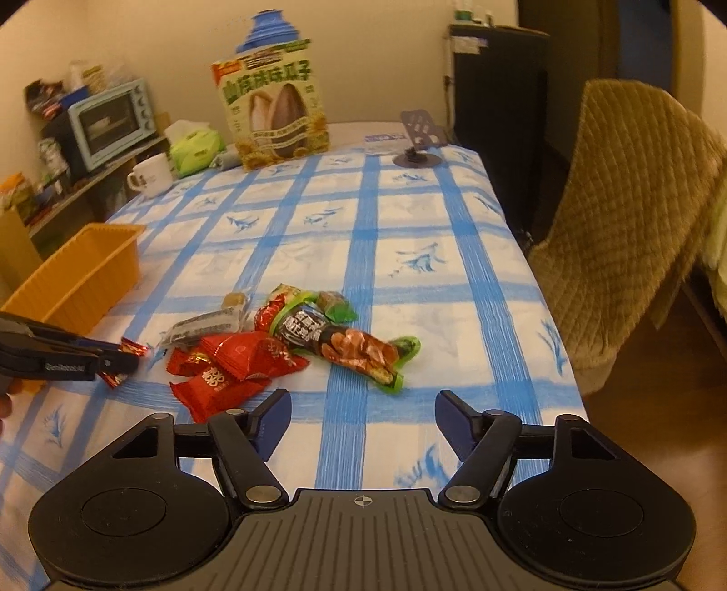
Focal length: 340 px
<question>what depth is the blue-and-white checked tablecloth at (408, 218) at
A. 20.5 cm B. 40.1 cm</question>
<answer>B. 40.1 cm</answer>
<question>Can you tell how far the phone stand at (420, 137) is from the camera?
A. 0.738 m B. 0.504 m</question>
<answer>B. 0.504 m</answer>
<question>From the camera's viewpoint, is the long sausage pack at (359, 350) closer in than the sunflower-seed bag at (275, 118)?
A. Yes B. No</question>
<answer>A. Yes</answer>
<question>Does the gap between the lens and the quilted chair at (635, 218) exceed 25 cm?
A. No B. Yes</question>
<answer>B. Yes</answer>
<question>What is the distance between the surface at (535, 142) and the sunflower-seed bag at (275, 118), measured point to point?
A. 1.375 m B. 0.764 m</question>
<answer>B. 0.764 m</answer>
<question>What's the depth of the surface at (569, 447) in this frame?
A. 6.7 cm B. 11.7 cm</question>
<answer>A. 6.7 cm</answer>
